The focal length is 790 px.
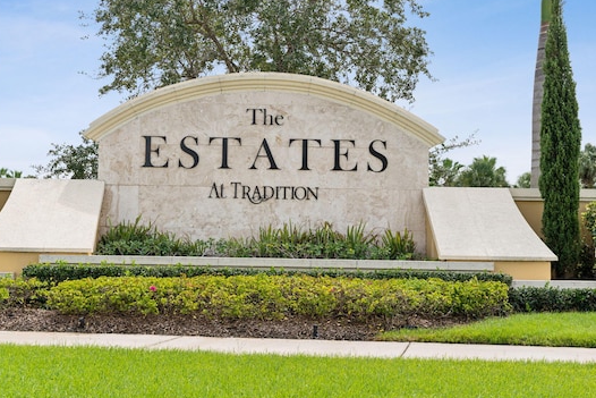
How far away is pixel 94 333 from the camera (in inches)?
411

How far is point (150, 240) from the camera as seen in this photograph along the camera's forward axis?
15897mm

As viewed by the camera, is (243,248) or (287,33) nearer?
(243,248)

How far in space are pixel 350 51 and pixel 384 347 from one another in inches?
689

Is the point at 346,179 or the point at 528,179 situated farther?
the point at 528,179

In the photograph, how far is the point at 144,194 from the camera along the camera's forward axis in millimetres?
16797

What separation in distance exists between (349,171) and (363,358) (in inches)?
352

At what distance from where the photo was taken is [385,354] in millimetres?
8950

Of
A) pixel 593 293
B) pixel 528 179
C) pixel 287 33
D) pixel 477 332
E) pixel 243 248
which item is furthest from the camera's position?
pixel 528 179

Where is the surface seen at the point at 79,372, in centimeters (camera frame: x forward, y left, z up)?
(720, 199, -158)

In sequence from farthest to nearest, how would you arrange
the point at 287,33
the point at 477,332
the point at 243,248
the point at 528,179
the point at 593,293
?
the point at 528,179
the point at 287,33
the point at 243,248
the point at 593,293
the point at 477,332

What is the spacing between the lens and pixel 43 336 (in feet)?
32.7

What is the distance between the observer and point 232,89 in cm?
1690

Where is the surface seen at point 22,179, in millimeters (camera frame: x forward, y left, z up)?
(16955, 5979, 416)

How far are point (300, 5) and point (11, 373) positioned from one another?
65.3ft

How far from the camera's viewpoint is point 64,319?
437 inches

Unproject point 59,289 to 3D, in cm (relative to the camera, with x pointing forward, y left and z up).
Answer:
(1117, 339, -129)

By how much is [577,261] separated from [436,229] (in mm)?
3486

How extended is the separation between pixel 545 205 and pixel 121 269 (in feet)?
30.0

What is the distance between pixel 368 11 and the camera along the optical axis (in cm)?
2549

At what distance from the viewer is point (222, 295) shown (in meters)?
11.0

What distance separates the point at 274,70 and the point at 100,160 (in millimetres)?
9340

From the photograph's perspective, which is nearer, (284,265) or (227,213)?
(284,265)
